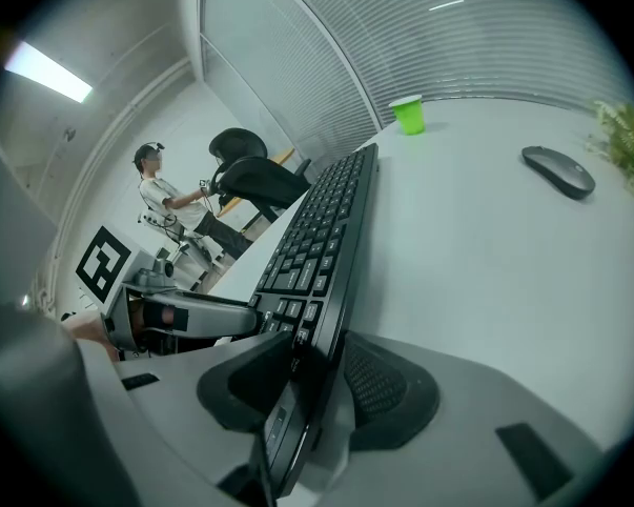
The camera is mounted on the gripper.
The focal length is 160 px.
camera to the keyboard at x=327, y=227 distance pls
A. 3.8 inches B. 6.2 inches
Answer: B.
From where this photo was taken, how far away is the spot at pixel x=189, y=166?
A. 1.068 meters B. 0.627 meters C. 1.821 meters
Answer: C.
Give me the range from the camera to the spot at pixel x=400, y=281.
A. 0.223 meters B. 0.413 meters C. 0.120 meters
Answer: C.
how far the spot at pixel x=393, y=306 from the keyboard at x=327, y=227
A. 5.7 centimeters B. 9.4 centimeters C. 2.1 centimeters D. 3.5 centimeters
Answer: B.
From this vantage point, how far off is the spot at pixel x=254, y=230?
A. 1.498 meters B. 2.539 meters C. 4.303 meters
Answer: B.
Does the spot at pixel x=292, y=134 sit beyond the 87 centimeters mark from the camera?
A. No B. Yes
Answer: B.
